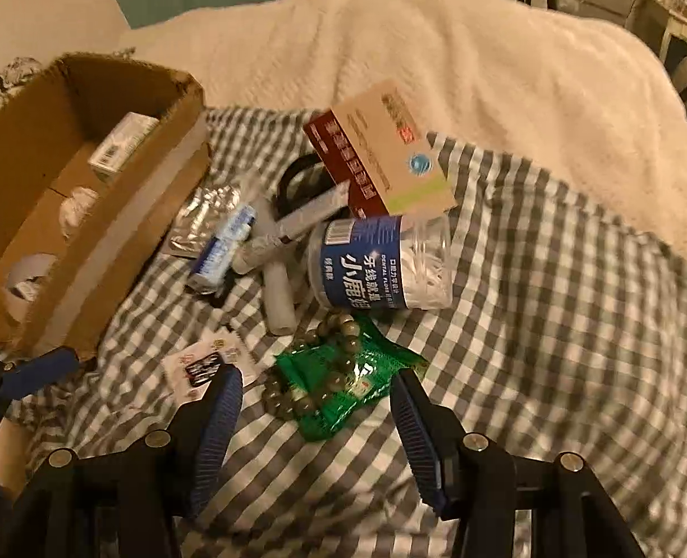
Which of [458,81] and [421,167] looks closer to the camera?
[421,167]

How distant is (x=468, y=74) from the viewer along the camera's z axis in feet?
1.061

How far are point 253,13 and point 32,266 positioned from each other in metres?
0.610

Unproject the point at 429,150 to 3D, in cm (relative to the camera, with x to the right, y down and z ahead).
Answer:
(6.2, -9.0, 22.7)

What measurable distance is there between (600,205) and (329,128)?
224 mm

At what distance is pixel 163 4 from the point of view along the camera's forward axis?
85.7 cm

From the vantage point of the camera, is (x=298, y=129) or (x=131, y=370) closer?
(x=131, y=370)

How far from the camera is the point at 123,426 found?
0.631ft

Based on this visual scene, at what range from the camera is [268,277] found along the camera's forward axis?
10.46 inches

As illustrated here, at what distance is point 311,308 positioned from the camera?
25.8 cm

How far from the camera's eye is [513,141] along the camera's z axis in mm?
279

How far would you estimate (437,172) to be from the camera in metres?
0.233

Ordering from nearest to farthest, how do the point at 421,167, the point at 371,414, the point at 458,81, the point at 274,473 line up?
the point at 274,473, the point at 371,414, the point at 421,167, the point at 458,81

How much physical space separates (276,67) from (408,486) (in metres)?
0.505

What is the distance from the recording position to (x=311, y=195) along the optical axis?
27.7 centimetres

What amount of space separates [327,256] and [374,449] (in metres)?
0.119

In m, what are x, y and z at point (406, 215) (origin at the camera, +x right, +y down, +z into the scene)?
(0.039, -0.040, 0.212)

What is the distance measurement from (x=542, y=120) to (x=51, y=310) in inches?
18.02

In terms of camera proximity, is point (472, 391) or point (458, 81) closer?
point (472, 391)

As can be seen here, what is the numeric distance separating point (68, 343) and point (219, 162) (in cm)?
27.0

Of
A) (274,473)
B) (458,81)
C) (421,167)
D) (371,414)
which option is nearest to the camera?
(274,473)

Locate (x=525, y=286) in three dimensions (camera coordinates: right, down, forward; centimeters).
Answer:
(12.4, 0.4, 21.3)

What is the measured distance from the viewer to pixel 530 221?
0.738 ft
